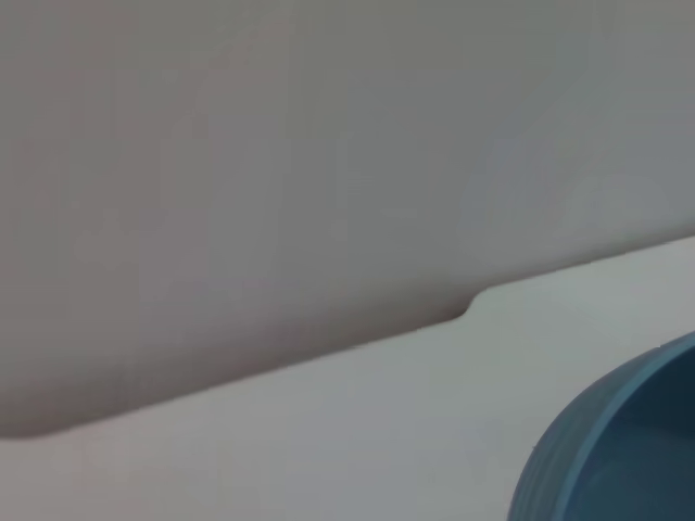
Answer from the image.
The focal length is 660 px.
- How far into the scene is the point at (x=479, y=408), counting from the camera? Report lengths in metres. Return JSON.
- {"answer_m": 0.438}
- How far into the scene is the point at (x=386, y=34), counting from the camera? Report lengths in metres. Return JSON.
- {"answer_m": 0.372}
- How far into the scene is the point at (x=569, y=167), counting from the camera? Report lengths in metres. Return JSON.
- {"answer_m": 0.512}
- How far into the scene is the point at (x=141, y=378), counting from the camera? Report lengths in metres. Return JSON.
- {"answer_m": 0.436}
